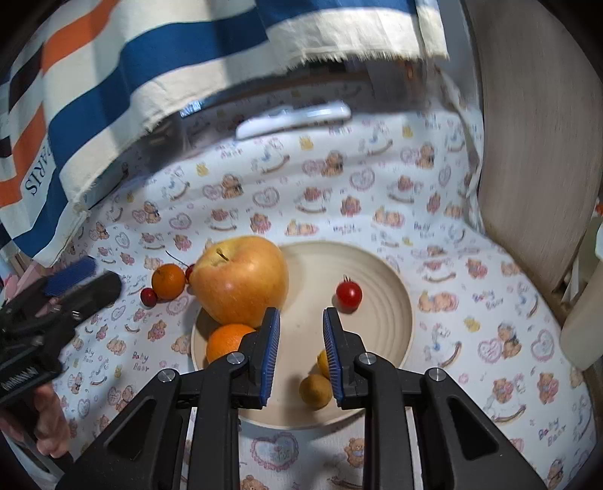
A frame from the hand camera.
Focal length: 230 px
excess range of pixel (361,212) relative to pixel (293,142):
7.8 centimeters.
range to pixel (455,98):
21.4 centimeters.
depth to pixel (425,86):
22.1 centimeters.
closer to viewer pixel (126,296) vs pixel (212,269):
Pixel (212,269).
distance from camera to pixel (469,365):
14.1 centimeters.
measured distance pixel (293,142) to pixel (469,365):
29.3 centimeters.
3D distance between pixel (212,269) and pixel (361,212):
23.2 centimeters.
